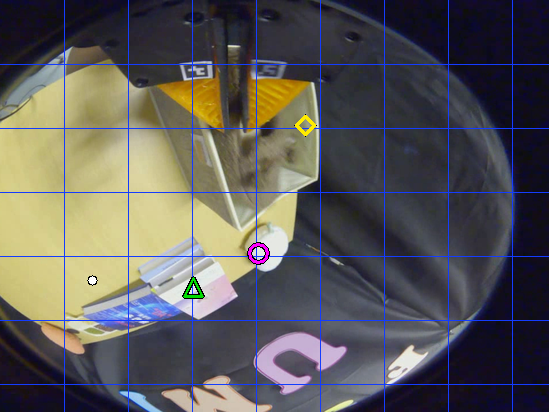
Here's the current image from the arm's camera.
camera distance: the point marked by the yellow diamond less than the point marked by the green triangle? yes
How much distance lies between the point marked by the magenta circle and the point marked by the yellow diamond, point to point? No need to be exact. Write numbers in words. forty-three centimetres
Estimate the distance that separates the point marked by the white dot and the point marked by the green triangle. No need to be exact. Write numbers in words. twenty-seven centimetres
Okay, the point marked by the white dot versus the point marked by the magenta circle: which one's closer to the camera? the point marked by the white dot
